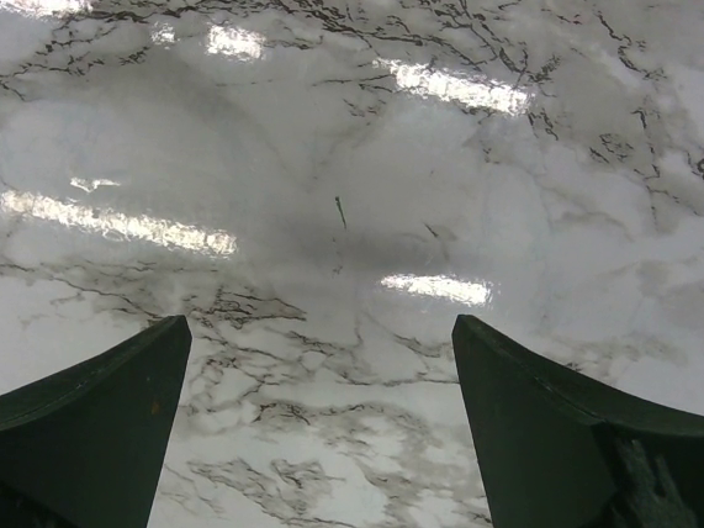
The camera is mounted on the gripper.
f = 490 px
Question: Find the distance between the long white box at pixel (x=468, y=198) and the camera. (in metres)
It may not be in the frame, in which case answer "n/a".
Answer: n/a

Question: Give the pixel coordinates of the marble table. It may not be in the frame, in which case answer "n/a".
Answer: (x=335, y=212)

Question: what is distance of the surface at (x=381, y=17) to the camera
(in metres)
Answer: 0.172

